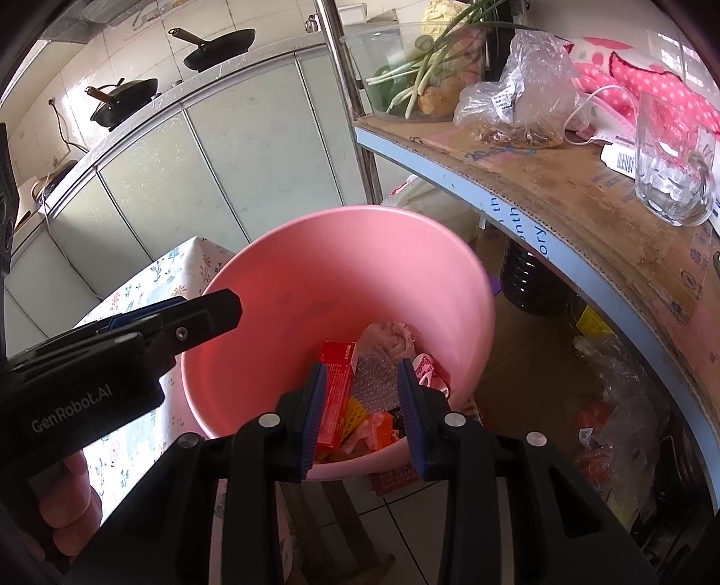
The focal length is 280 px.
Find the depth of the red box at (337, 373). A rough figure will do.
Roughly 31 cm

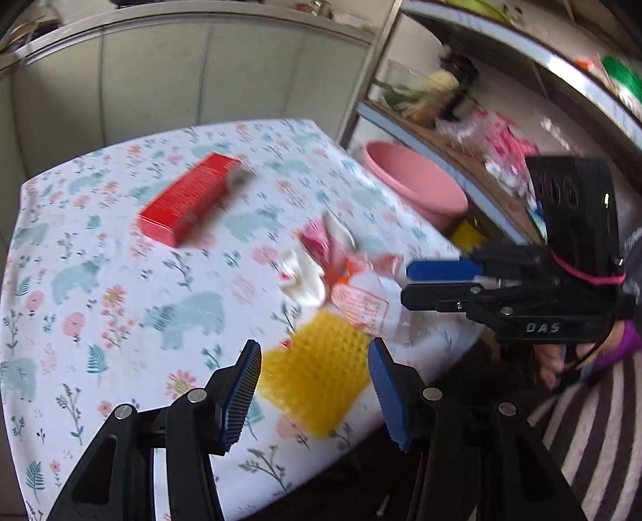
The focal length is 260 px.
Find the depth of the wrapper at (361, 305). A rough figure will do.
Roughly 18 cm

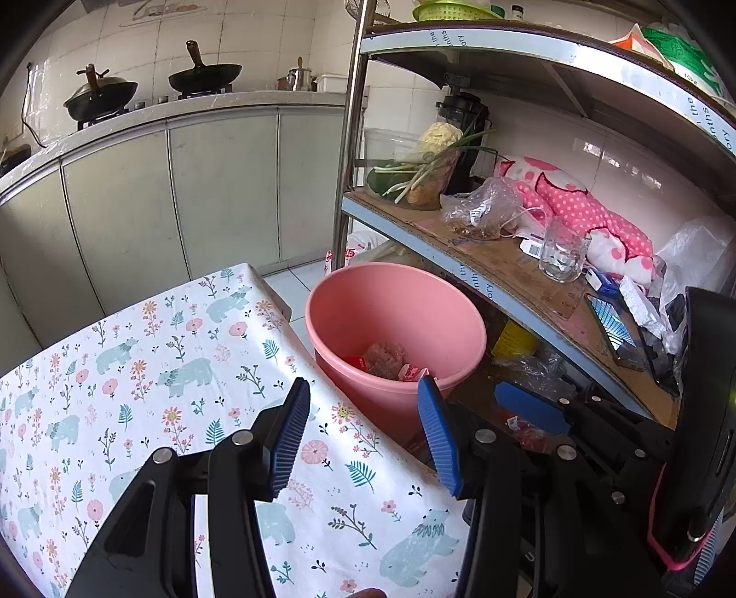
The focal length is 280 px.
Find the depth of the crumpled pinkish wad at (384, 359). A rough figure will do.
Roughly 50 cm

